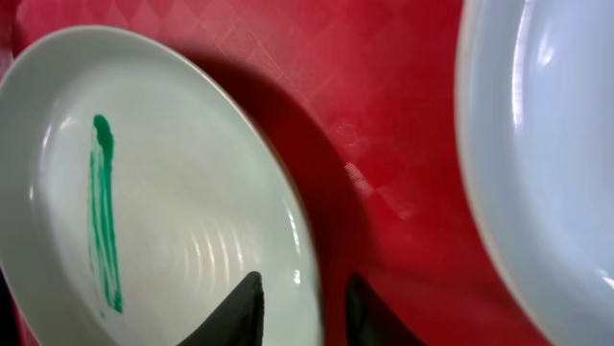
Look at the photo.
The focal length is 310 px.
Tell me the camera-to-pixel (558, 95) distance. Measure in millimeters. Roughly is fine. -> About 72 mm from the camera.
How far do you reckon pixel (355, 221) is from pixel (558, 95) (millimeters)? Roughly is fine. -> Estimated: 64 mm.
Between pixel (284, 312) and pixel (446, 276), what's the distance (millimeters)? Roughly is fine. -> Straight line: 58 mm.
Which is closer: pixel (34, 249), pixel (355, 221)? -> Pixel (355, 221), it seems.
